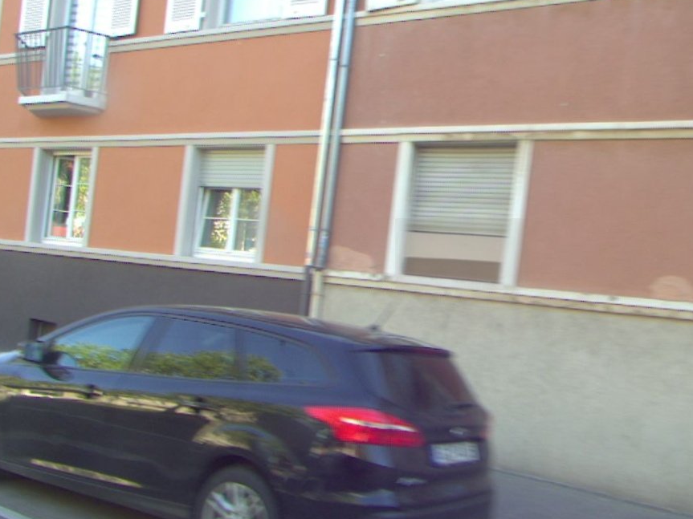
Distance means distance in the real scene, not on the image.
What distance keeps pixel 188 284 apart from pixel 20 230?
4.32m

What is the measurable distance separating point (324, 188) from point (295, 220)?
64 centimetres

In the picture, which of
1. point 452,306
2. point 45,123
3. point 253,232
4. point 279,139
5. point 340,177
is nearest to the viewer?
point 452,306

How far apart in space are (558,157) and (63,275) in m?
8.46

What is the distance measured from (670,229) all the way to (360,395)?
4430mm

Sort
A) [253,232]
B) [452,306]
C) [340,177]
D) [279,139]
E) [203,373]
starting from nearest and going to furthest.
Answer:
[203,373] < [452,306] < [340,177] < [279,139] < [253,232]

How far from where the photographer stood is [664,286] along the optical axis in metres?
7.35

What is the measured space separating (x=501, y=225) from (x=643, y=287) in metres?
1.84

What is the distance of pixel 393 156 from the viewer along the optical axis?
9.57 meters

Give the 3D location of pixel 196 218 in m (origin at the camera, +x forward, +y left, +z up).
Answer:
(11.86, 2.11, 0.55)

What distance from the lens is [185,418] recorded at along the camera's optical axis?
481 cm

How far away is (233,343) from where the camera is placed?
4.94m

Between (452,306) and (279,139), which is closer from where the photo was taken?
(452,306)

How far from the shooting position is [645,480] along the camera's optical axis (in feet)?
23.5

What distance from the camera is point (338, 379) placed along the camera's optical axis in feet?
14.4

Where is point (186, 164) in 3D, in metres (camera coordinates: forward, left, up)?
(11.80, 2.22, 1.27)

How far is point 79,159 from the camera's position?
1383cm

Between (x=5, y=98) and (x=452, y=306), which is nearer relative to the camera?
(x=452, y=306)

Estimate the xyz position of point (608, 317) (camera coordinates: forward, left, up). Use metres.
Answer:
(7.60, -2.60, -0.55)

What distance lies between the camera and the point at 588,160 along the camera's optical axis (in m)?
8.00

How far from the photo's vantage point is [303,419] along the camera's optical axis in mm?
4381

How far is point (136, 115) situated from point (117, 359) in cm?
782

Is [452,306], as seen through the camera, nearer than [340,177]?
Yes
